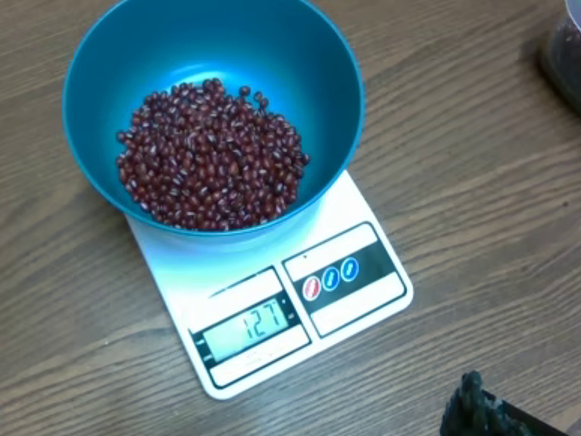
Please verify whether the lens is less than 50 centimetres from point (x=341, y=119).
yep

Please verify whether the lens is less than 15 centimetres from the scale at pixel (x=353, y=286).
nope

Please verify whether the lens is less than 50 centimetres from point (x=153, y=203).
yep

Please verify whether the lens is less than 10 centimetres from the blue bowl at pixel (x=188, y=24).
nope

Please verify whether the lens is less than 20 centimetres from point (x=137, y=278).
nope

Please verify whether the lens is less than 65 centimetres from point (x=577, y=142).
yep

